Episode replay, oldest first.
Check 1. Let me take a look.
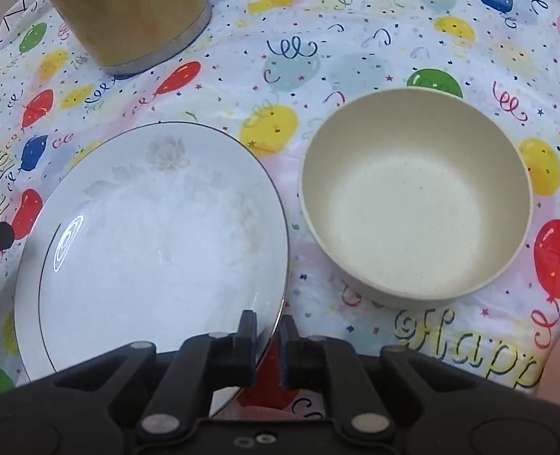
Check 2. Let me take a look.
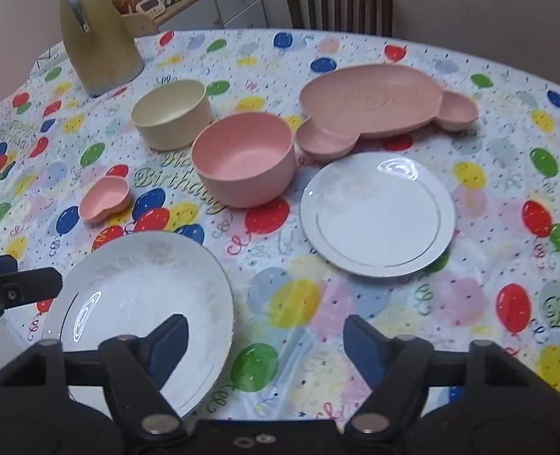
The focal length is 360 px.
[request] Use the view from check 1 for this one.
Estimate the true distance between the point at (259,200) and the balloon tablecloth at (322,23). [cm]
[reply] 20.5 cm.
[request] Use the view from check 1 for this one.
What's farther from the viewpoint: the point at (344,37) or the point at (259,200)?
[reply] The point at (344,37).
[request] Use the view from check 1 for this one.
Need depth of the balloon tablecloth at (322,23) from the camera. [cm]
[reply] 27.9 cm.
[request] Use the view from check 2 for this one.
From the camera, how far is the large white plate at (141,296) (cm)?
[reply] 33.1 cm.
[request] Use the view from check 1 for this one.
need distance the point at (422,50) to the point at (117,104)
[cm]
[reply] 26.5 cm.
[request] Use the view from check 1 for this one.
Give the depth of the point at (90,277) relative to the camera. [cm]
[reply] 19.1 cm.
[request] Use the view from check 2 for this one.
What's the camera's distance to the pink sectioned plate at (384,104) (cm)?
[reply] 45.3 cm.
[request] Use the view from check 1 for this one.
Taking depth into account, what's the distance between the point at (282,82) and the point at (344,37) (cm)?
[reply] 7.2 cm.
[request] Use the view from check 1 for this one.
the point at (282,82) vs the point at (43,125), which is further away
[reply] The point at (43,125).
